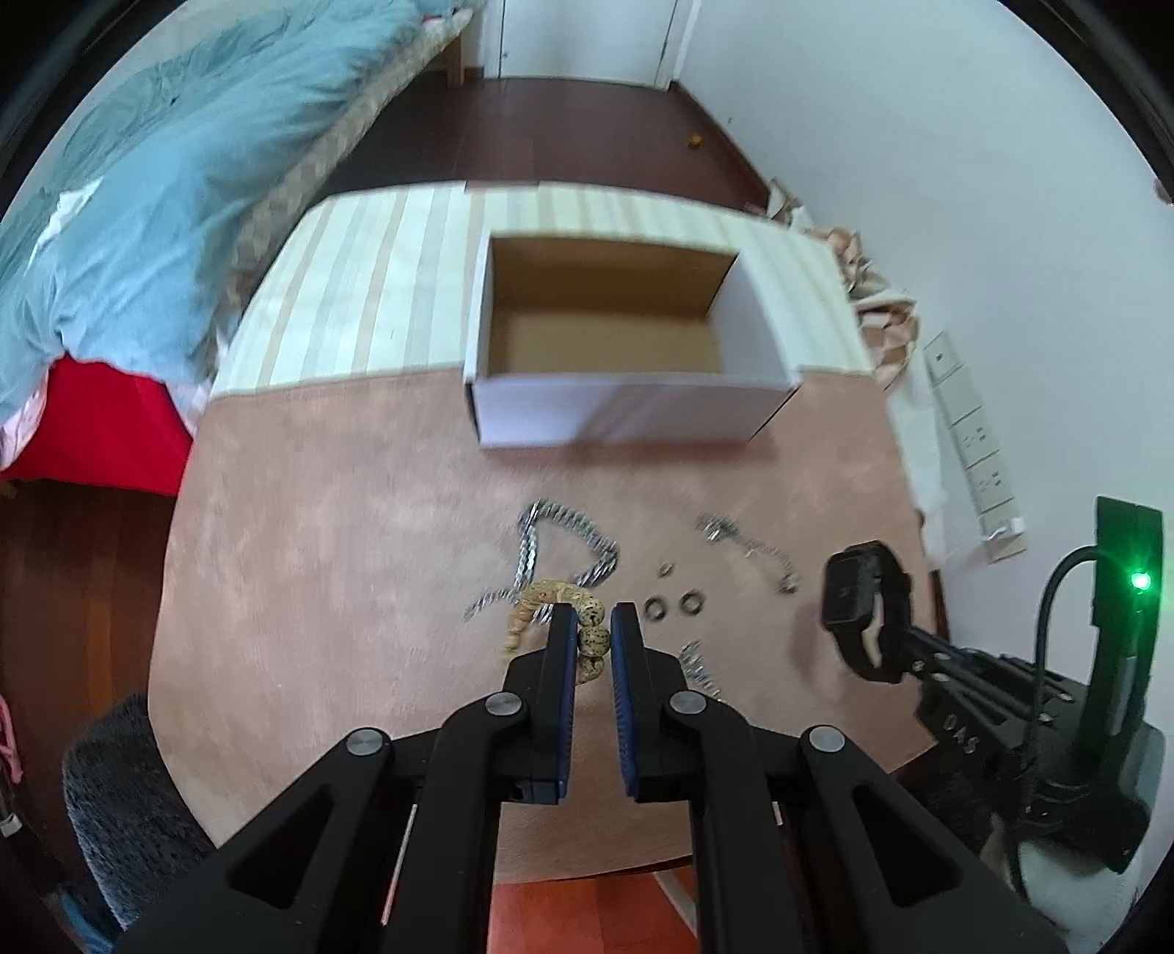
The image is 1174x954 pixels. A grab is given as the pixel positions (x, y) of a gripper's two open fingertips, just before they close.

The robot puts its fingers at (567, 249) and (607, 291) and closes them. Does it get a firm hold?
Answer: Yes

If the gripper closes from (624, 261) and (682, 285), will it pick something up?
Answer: No

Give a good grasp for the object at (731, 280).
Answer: [[442, 357], [514, 341]]

